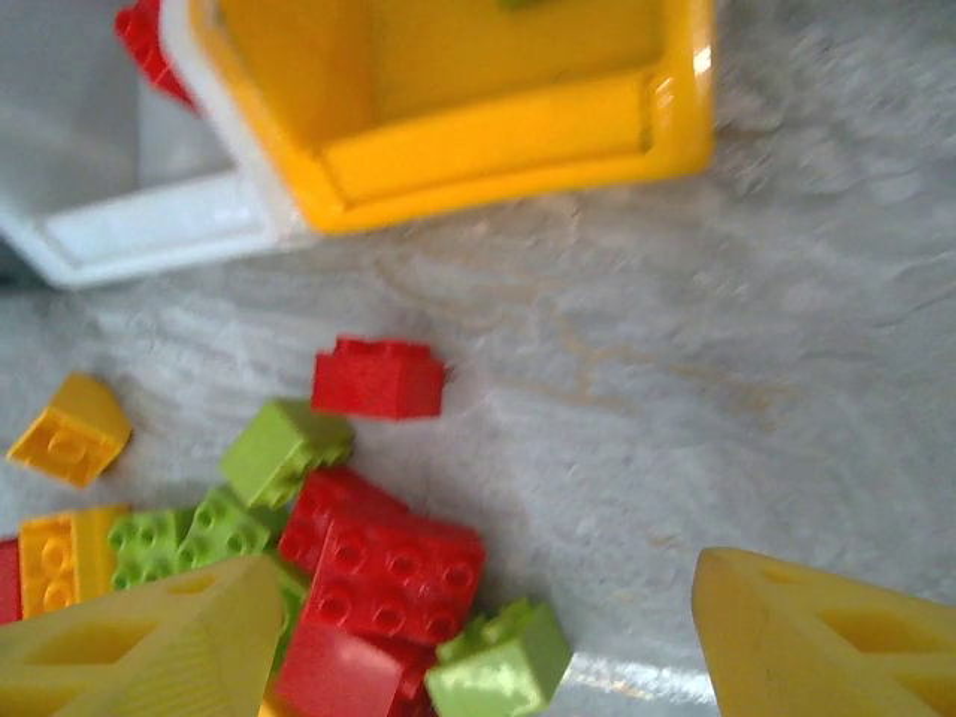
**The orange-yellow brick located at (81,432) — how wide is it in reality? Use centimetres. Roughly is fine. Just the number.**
3

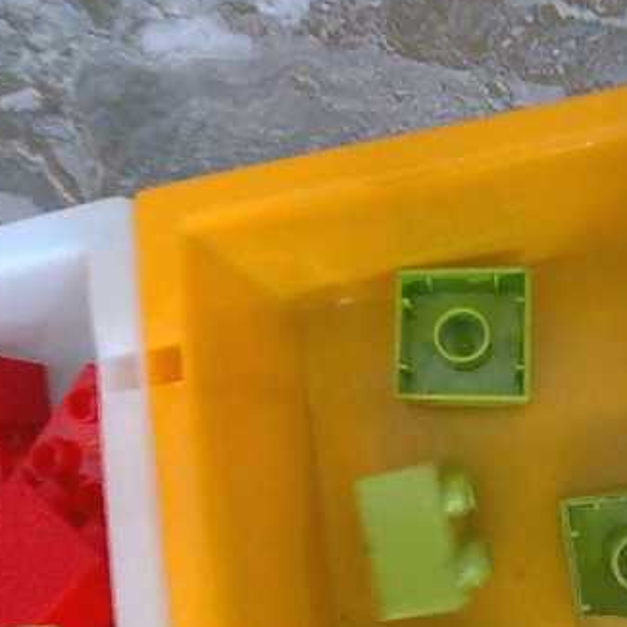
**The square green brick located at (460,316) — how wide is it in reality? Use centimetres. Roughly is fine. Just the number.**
3

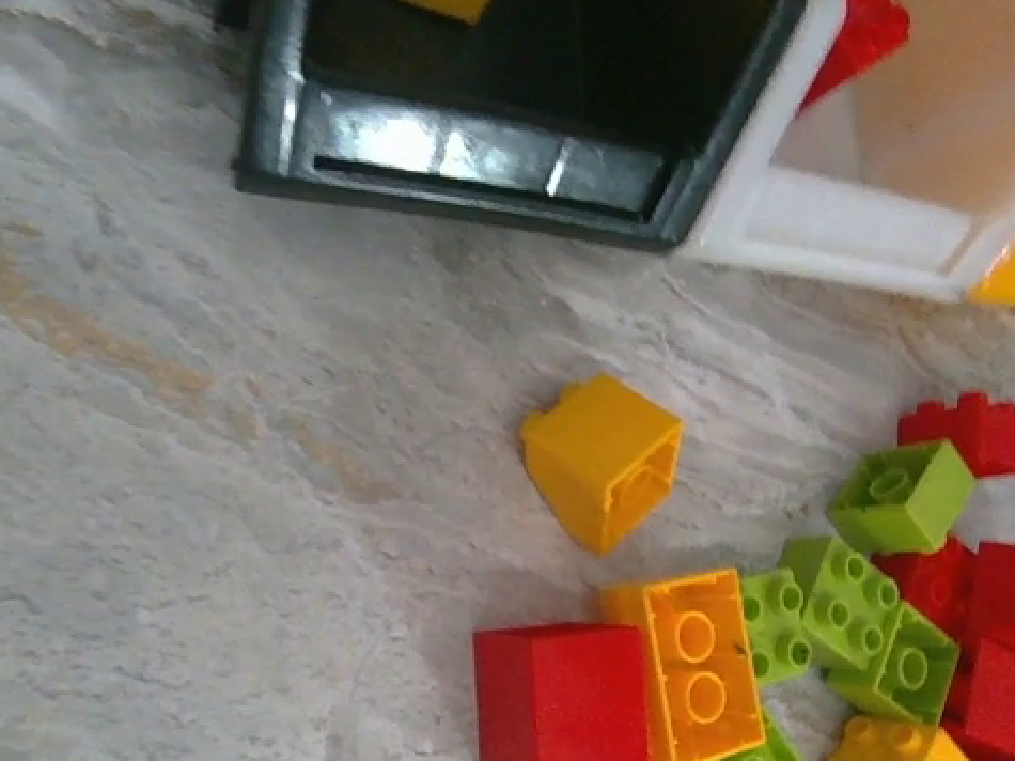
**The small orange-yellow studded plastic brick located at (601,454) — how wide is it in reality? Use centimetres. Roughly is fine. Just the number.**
4

